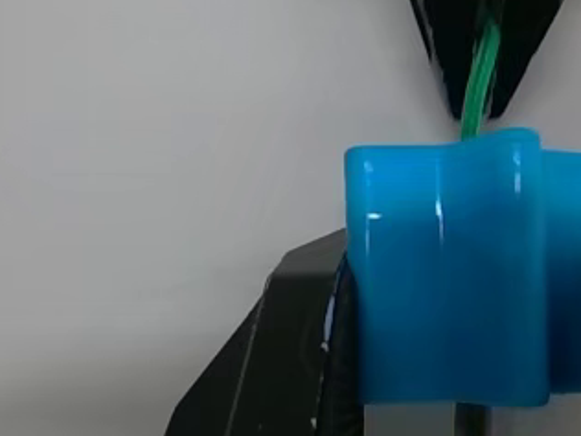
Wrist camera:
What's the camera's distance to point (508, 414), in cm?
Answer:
about 9.1cm
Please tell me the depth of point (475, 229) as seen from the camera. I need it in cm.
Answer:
about 7.8cm
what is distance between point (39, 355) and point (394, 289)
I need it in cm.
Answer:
about 5.2cm
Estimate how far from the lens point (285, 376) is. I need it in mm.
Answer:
about 66mm
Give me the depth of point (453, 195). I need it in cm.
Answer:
about 8.1cm
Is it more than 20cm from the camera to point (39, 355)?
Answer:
no
